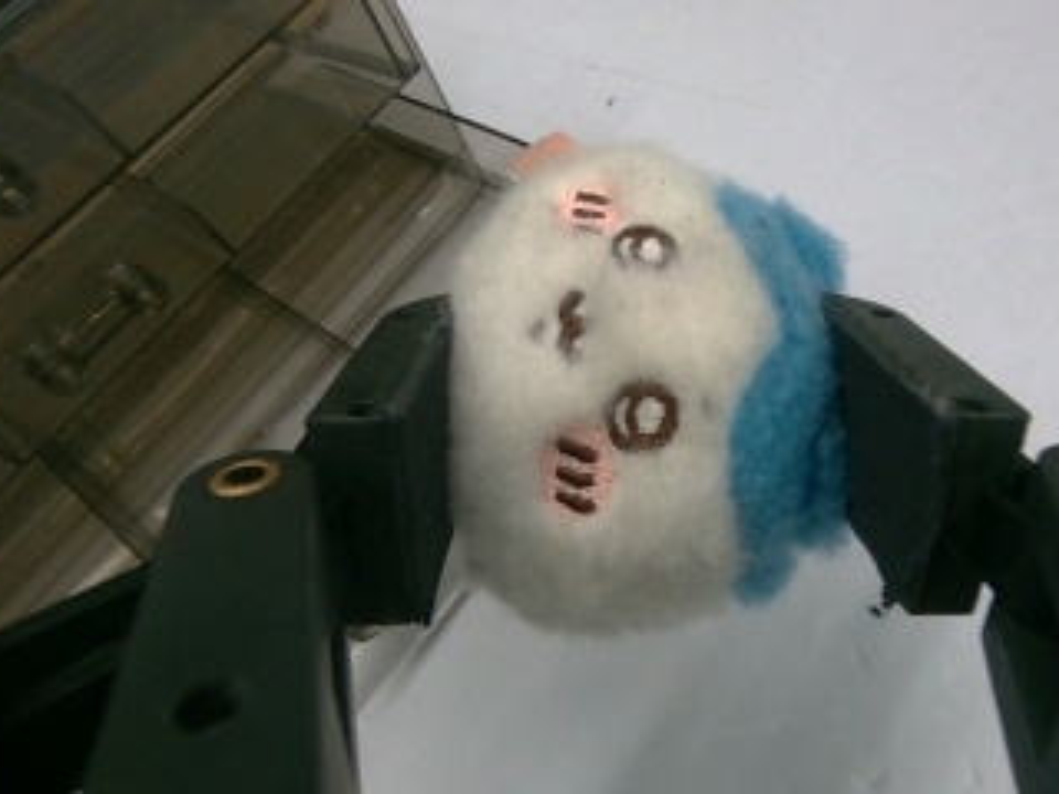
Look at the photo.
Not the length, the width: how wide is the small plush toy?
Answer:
4.5 centimetres
